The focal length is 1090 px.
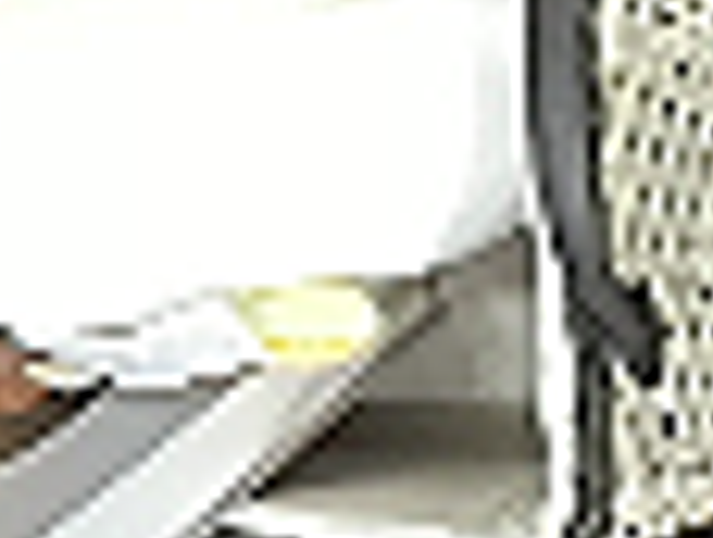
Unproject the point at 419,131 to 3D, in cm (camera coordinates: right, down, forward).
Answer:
(2.1, -4.6, 35.7)

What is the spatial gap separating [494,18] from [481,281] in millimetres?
158

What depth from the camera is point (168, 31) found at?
0.329m

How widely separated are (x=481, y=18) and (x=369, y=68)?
4.9 centimetres

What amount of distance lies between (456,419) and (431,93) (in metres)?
0.188

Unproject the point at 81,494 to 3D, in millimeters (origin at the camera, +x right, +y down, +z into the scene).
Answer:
(-77, 64, 326)

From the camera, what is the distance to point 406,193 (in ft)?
1.198

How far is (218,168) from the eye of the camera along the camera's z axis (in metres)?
0.335

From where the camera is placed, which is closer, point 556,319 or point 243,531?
point 556,319

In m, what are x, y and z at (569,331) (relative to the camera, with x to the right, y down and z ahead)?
(0.061, 0.018, 0.311)

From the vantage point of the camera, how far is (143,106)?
326 mm

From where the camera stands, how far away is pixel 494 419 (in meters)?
0.489

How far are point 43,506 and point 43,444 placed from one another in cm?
3.5

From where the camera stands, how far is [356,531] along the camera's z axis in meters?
0.350

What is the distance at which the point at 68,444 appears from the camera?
0.352 meters

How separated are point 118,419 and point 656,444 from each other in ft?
0.573

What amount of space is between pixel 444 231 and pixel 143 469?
0.129 m

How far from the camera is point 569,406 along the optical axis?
31.1 centimetres

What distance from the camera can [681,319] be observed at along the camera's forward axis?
14.97 inches
